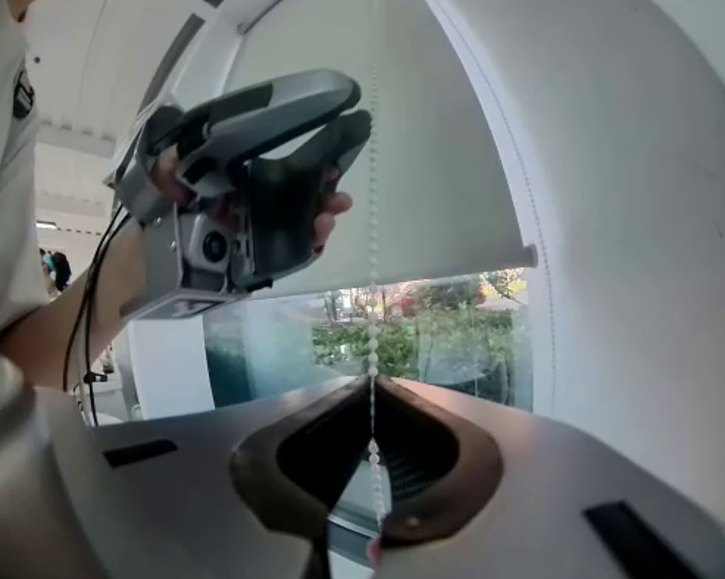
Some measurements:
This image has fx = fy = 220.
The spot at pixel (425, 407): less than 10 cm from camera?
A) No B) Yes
B
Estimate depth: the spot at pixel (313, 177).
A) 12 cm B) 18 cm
A
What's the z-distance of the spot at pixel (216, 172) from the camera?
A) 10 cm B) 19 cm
A
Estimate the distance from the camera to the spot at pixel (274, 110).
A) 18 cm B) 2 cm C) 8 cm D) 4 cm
C
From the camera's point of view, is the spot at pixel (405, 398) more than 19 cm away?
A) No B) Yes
A
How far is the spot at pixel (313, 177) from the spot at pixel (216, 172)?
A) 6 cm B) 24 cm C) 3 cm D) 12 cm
A
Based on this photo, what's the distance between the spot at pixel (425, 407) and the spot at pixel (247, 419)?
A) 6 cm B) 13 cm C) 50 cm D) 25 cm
A
